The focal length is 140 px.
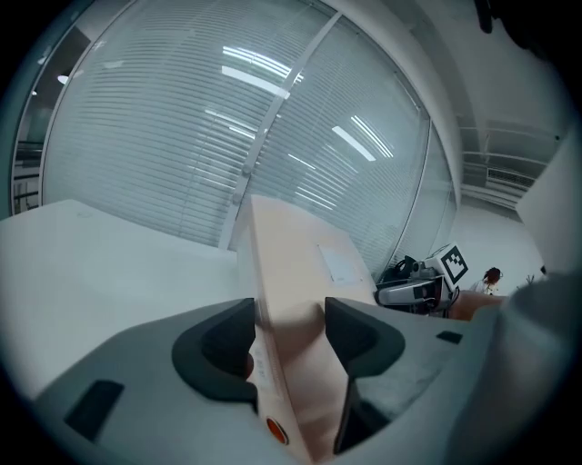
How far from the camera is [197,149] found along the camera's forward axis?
0.35 m

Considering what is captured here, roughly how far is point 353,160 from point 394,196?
1.365 feet

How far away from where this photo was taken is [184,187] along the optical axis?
36.8cm

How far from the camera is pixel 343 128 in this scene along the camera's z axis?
495mm

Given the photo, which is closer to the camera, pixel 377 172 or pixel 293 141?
pixel 293 141

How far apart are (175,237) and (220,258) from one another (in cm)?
18.3

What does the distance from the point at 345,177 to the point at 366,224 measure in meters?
0.31

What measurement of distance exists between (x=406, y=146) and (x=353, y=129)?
0.52 m

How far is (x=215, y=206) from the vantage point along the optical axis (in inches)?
16.66

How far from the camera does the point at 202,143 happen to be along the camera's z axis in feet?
1.14

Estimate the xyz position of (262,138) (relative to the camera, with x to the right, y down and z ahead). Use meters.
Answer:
(-0.095, -0.310, 0.395)

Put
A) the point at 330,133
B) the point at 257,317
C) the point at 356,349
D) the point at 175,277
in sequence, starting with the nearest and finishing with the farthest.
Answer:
the point at 356,349 < the point at 257,317 < the point at 175,277 < the point at 330,133

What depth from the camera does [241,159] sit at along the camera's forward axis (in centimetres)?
40.4

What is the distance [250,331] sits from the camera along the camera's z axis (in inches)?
3.33

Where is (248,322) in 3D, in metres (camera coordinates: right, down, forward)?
(-0.030, 0.063, 0.083)

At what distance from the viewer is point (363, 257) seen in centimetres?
78.9

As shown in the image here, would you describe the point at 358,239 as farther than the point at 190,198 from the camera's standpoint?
Yes
